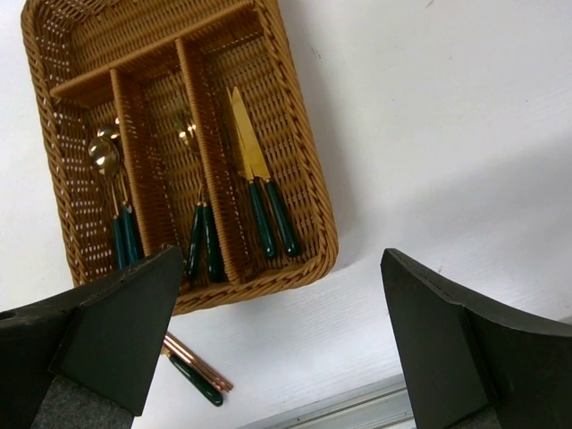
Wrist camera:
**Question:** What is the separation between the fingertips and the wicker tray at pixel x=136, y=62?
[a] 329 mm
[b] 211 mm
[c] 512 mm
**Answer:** [a] 329 mm

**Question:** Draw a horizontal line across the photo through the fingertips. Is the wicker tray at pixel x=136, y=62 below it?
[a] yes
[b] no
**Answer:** [b] no

